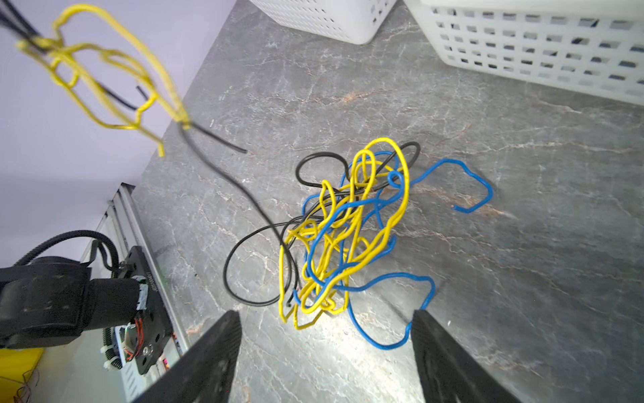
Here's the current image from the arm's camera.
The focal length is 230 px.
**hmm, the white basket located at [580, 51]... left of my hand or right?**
Right.

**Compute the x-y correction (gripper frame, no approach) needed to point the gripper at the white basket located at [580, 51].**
Right 0.132 metres and up 0.097 metres.

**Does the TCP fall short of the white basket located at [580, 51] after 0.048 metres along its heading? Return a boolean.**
true

